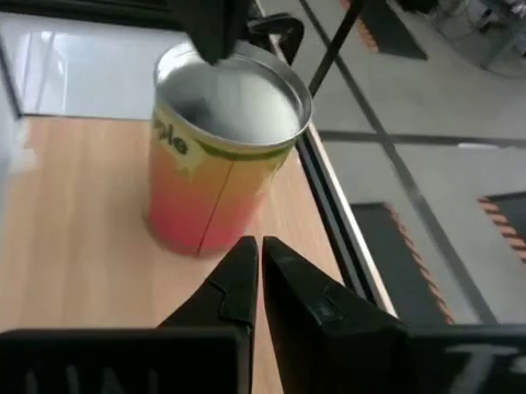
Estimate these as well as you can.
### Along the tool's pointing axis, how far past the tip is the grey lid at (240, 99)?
It's 59 mm.

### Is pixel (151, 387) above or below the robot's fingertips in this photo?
Pixel (151, 387) appears below the robot's fingertips in the photo.

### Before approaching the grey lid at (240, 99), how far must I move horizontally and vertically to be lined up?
I'd say 7 mm to the left and 41 mm up.

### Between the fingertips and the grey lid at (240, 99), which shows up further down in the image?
In the image, the fingertips appear further down.

